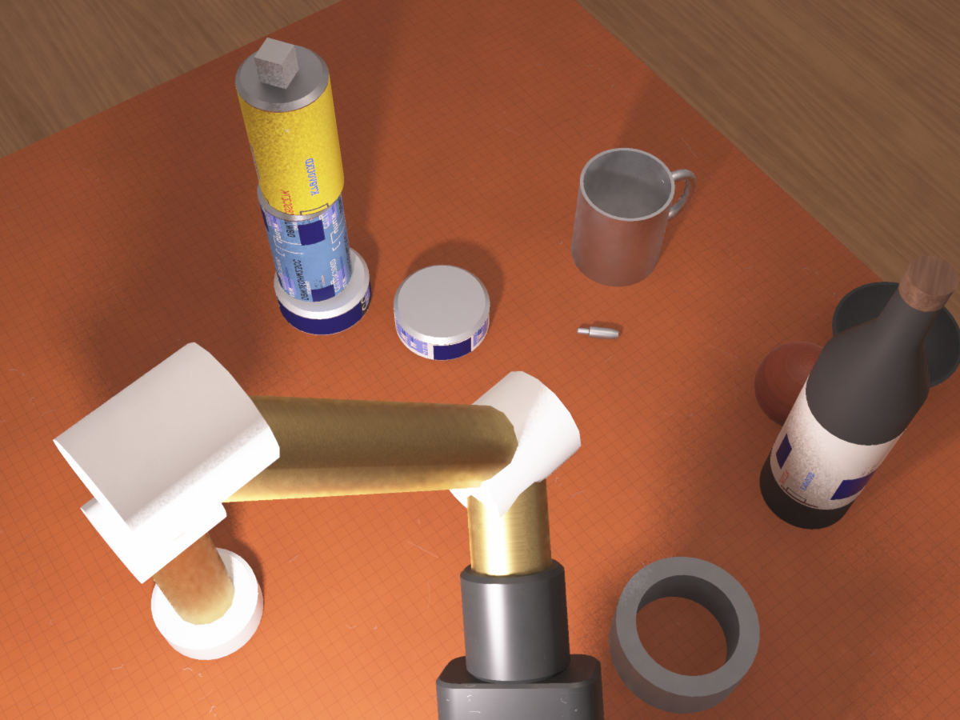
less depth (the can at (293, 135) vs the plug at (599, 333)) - The can
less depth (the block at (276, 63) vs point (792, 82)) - The block at (276, 63)
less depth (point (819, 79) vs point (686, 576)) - Point (686, 576)
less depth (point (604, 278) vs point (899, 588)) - Point (899, 588)
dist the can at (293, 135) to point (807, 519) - 49.9 cm
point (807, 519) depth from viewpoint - 90.0 cm
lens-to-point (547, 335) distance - 101.0 cm
